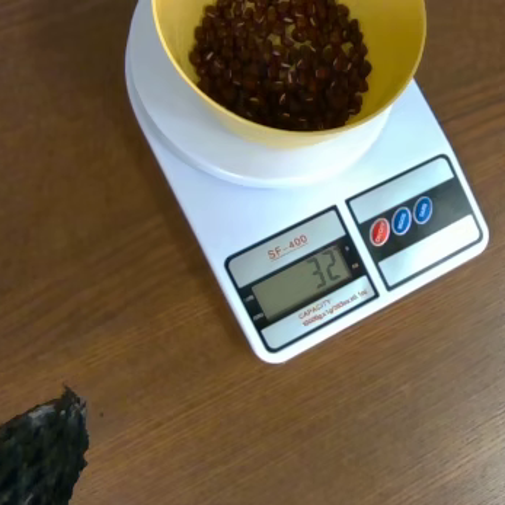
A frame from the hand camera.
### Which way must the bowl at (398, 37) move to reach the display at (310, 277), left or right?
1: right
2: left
2

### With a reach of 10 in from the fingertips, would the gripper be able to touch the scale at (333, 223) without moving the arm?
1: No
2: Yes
2

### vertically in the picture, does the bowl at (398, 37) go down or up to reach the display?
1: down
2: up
1

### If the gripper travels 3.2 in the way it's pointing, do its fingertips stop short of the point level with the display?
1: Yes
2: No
1

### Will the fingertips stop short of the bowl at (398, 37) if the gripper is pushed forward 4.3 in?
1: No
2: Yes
2

